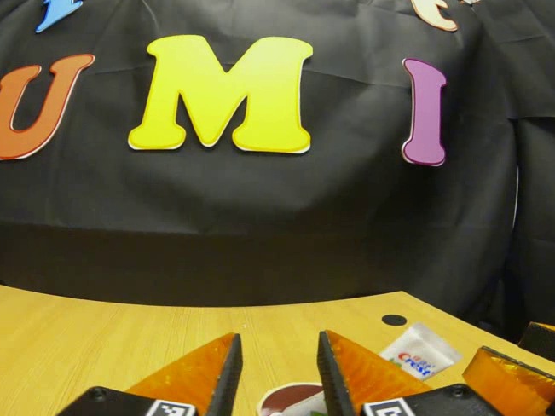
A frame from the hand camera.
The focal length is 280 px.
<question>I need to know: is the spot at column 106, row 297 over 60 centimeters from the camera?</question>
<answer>no</answer>
